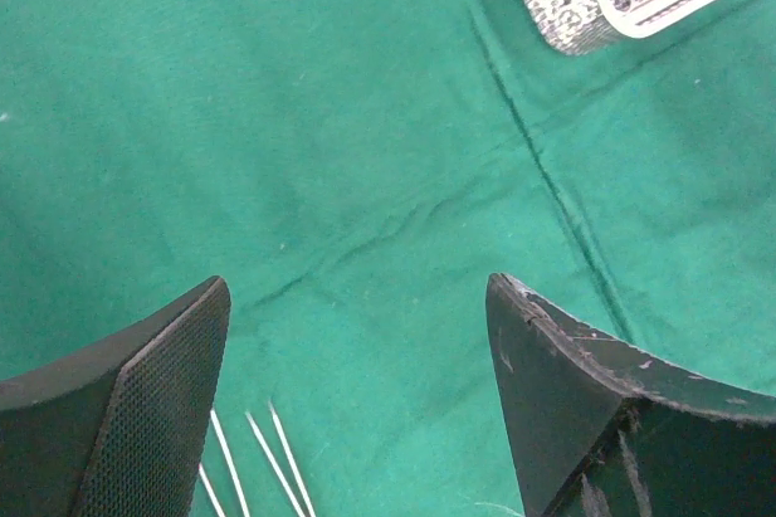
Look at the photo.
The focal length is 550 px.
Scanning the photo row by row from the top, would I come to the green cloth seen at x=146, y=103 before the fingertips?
Yes.
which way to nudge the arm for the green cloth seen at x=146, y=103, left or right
For the green cloth seen at x=146, y=103, it's left.
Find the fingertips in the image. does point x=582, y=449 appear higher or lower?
Point x=582, y=449 is lower in the image.
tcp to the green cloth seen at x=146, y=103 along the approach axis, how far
0.17m forward.
